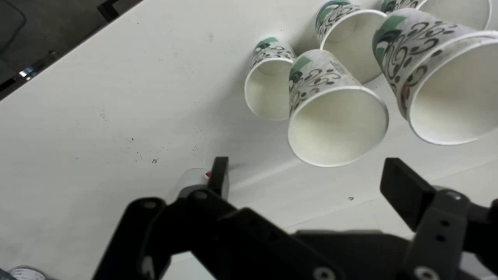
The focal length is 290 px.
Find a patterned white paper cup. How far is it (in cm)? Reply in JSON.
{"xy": [274, 56], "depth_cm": 33.5}
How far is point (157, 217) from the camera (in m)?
0.103
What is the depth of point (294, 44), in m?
0.426
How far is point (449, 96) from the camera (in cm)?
24.0
